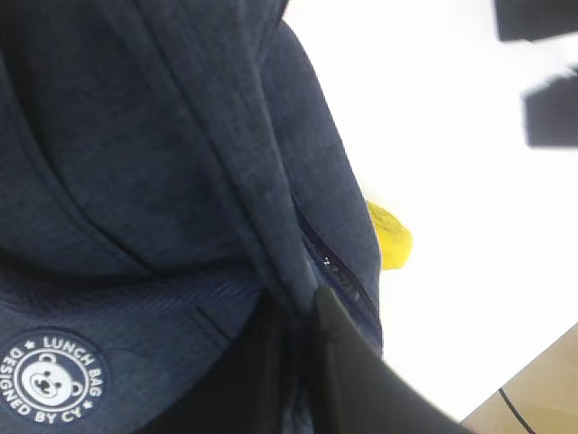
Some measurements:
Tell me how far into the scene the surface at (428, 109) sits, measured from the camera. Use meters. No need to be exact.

0.41 m

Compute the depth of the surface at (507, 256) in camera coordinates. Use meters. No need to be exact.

0.44 m

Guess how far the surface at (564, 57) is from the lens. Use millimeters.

479 mm

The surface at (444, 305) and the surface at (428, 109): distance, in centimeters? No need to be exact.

18 cm

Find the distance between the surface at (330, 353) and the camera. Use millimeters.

84 mm

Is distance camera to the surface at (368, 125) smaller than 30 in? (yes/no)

yes

